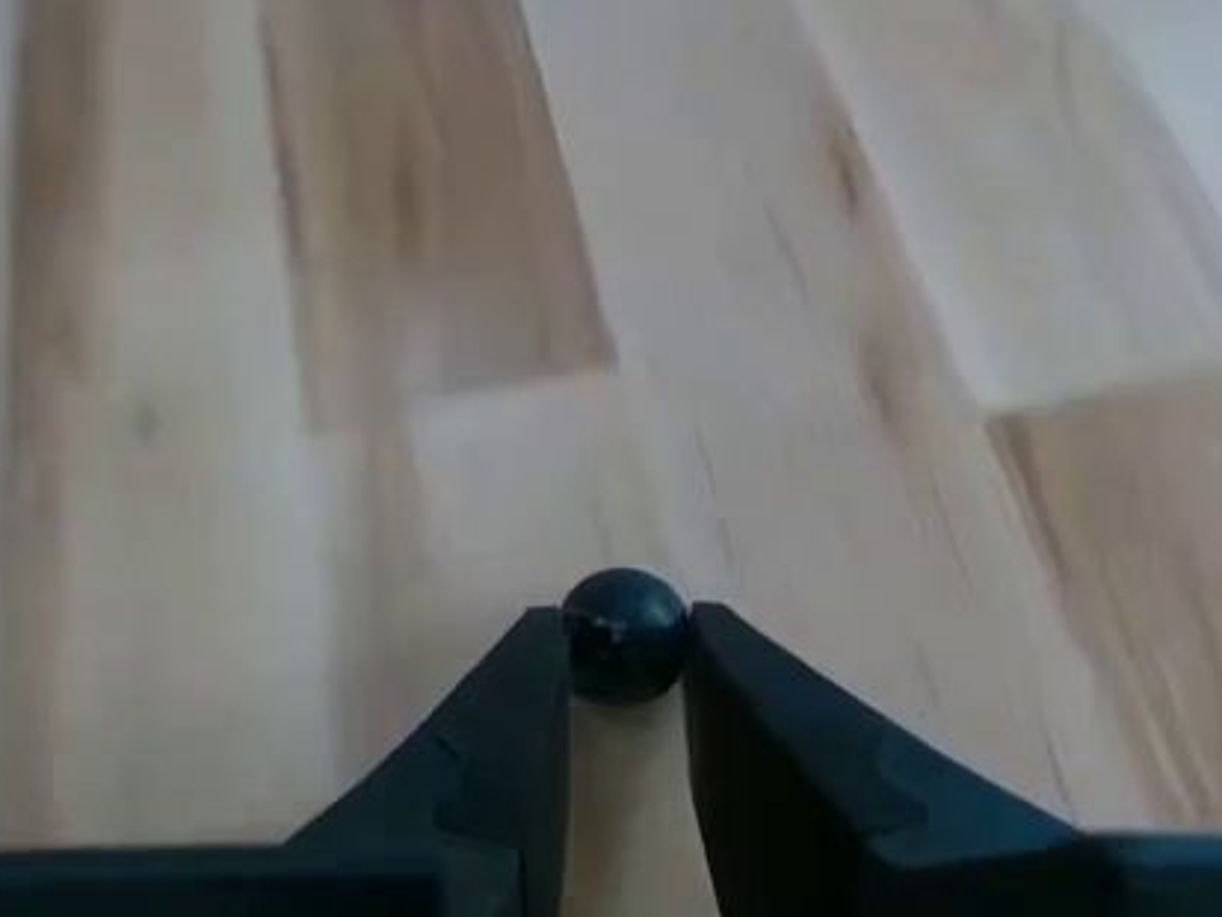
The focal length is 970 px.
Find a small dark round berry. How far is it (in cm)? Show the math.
Location: (622, 634)
Opposite edges: (618, 568), (639, 702)
Size in pixels = sqrt((639 - 618)^2 + (702 - 568)^2) = 136 px
True size ≈ 1.5 cm
Distance = focal length * true size / size in pixels = 970 * 1.5 / 136 = 10.7 cm
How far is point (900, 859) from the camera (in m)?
0.056
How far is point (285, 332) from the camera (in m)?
0.141
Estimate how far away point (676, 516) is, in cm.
12.5
